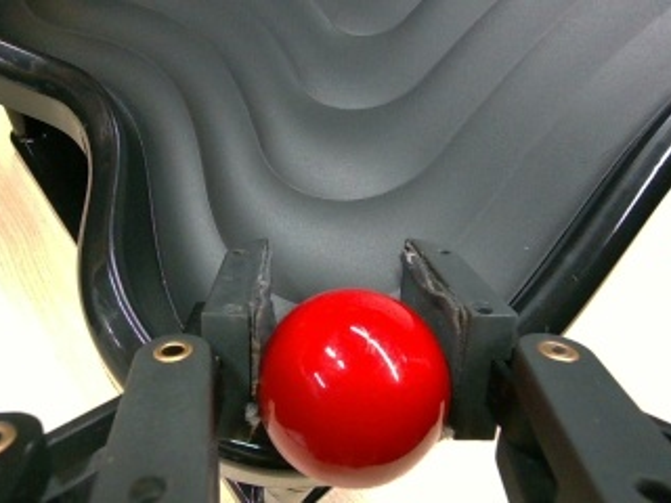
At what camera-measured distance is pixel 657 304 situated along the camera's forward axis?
296 millimetres

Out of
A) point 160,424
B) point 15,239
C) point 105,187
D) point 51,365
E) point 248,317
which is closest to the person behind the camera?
point 160,424

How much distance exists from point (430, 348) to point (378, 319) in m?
0.010

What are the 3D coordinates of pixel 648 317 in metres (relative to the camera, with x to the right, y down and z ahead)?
(0.187, 0.040, 0.289)

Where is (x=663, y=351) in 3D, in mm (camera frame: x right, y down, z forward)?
(187, 57, 276)

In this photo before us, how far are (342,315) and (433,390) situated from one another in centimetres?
1.9

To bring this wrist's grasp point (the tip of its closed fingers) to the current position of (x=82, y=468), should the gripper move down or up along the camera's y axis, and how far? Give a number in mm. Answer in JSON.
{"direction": "down", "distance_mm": 23}

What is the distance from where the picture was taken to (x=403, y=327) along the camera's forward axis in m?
0.080

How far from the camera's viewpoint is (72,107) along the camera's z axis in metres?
0.134

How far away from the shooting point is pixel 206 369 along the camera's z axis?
65mm

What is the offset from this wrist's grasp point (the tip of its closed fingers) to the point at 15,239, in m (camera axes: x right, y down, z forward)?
(-0.172, -0.013, 0.119)

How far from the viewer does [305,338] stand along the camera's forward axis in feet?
0.253

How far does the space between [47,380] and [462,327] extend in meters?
0.195

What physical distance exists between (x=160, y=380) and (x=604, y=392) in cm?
6.1

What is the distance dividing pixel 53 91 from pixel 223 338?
0.116 metres

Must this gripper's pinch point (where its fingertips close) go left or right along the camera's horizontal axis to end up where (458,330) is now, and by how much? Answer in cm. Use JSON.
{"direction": "right", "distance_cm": 2.2}

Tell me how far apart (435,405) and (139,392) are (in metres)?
0.046

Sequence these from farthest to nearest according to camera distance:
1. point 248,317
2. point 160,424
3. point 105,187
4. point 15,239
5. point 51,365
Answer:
point 15,239
point 51,365
point 105,187
point 248,317
point 160,424

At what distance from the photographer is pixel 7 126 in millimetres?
277

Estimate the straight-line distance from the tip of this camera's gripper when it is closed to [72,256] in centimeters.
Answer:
18.4

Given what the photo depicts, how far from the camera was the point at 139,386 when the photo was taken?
6.1 cm

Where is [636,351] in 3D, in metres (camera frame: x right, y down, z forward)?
(0.170, 0.057, 0.272)

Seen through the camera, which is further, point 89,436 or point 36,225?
point 36,225

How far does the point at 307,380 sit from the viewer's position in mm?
73

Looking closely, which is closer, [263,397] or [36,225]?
[263,397]

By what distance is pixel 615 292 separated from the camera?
11.62 inches

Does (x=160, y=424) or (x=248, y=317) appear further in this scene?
(x=248, y=317)
